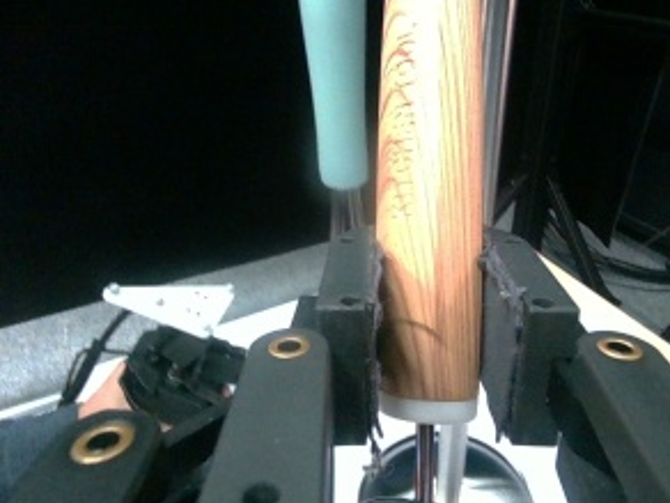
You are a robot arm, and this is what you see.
Quick one: depth of the spot at pixel (457, 155)?
Maybe 0.3 feet.
Work out how far the spot at pixel (457, 155) is from the spot at pixel (166, 157).
Estimated: 4.1 feet.
From this vantage point, how far off is the spot at pixel (554, 104)?
4.3 feet, roughly.
I want the depth gap: how far behind the spot at pixel (125, 118) is the spot at pixel (161, 279)?
Depth difference is 0.8 feet.
Is the spot at pixel (166, 157) at less than 1.9 feet from the camera?
nope
